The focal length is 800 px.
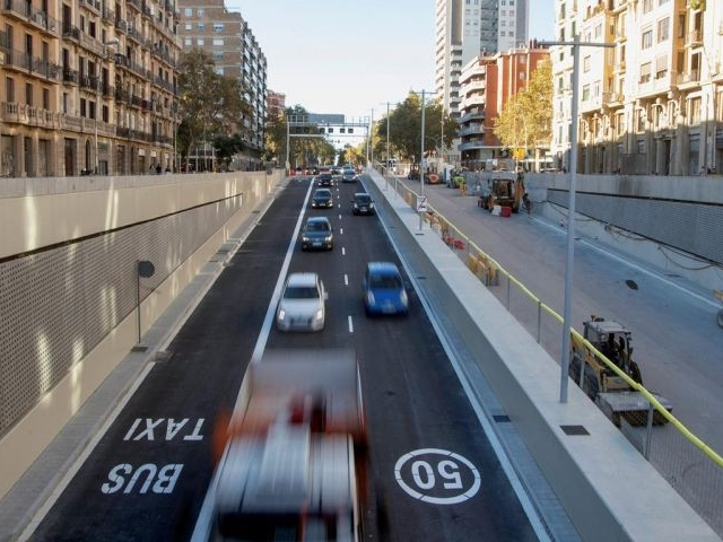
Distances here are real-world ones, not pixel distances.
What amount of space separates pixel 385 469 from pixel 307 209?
5061 centimetres

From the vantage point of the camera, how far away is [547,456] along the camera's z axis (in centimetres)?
1259

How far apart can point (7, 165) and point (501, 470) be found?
127 ft

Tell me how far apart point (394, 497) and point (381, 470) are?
1.08 m

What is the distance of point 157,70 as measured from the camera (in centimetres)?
7935

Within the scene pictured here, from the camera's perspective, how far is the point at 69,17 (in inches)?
2139

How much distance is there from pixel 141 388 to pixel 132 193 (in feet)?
21.1

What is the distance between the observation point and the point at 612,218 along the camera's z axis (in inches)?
1894

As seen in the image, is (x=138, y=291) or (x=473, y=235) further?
(x=473, y=235)

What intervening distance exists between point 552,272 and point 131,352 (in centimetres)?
2202

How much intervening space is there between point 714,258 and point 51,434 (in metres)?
29.2

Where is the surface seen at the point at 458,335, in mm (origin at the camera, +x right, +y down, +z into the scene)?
(2709, 1829, 22503)

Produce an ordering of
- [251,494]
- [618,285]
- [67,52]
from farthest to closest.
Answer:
[67,52]
[618,285]
[251,494]

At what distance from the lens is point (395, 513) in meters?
11.5

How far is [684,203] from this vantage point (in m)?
38.4

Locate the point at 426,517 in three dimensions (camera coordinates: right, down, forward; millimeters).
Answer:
(926, 3533, 11439)

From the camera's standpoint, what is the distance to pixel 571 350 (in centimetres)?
1879

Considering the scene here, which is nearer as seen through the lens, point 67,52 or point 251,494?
point 251,494

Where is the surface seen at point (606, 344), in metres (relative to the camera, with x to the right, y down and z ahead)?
(5.60, 1.70, 18.38)

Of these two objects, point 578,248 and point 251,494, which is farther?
point 578,248

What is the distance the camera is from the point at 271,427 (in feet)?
34.9

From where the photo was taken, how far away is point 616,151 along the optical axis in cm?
7197

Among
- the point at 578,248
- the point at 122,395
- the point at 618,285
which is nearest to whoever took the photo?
the point at 122,395
